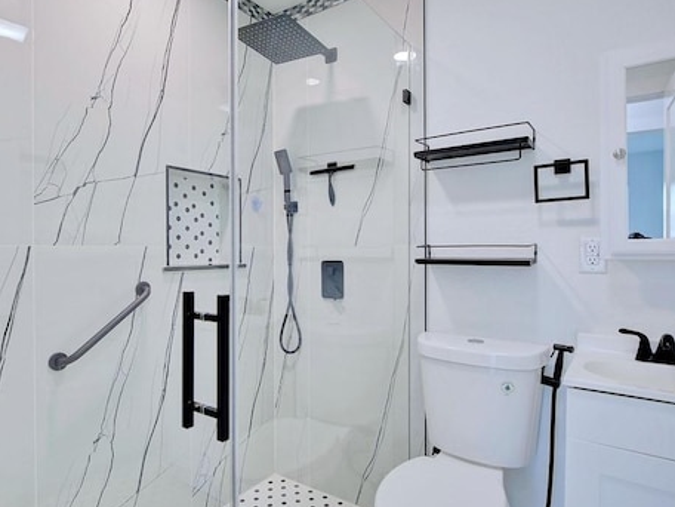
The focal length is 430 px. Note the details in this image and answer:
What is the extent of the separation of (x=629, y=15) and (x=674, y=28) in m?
0.14

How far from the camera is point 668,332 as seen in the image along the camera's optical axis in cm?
147

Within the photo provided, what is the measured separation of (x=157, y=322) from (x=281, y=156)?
78 cm

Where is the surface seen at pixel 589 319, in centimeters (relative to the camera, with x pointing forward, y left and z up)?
(157, -88, -23)

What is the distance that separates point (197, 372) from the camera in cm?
125

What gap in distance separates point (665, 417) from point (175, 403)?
152 centimetres

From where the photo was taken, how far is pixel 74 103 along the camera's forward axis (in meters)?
1.38

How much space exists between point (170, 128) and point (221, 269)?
648mm

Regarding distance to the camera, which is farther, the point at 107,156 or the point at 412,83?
the point at 412,83

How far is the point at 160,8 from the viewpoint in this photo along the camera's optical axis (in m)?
1.63

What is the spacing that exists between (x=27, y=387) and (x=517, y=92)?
1.98 m

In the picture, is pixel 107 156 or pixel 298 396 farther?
pixel 298 396

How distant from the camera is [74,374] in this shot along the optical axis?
139cm

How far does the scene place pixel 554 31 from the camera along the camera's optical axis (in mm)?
1642

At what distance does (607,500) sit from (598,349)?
1.66 ft

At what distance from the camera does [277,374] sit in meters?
1.64

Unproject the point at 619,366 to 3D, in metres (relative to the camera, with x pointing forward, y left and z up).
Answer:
(1.39, -0.86, -0.35)

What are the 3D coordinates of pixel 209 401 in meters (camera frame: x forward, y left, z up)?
(1.23, 0.37, -0.43)

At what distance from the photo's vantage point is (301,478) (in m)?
1.77

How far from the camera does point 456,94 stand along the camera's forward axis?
71.7 inches
